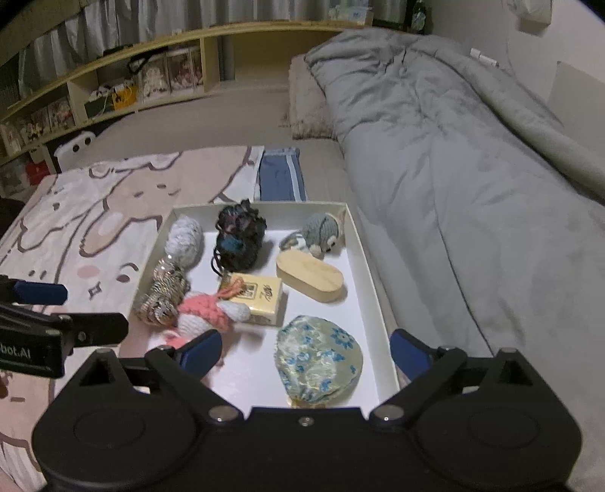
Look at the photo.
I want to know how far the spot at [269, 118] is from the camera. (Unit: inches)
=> The camera is 31.8 inches from the spot at [269, 118].
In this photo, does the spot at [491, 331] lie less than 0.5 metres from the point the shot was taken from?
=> Yes
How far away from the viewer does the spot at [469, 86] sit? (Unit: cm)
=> 50.9 centimetres from the camera.
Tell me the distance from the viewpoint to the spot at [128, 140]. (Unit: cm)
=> I'd say 71.2 centimetres.
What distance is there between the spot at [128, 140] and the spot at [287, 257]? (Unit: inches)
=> approx 30.1 inches
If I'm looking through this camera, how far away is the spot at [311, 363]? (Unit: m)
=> Its depth is about 0.253 metres.
